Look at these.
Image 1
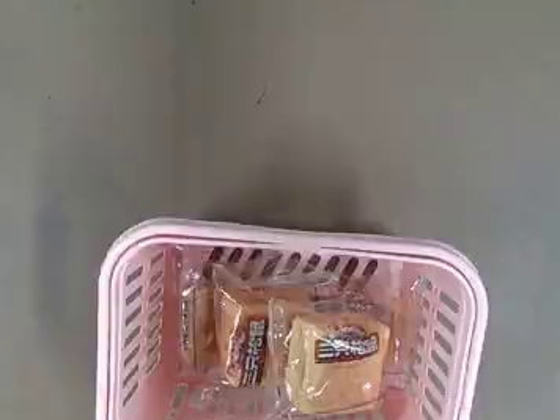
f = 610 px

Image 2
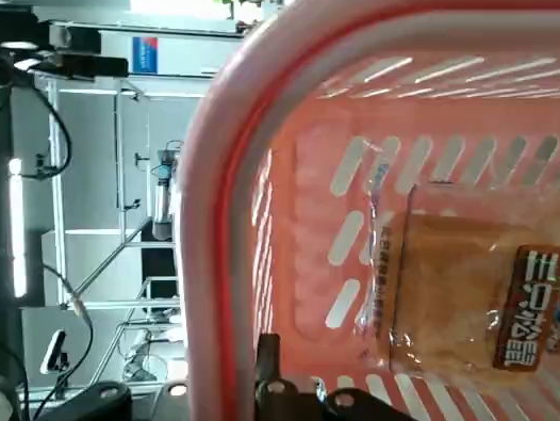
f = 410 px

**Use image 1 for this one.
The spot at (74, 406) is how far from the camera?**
59.6 centimetres

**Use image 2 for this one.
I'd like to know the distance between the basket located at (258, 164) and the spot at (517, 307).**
22.4 centimetres

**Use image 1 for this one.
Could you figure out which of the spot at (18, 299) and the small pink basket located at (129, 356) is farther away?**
the spot at (18, 299)

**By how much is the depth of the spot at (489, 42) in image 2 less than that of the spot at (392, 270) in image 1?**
49.5 centimetres

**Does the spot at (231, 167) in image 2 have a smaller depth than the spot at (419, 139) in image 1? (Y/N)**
Y

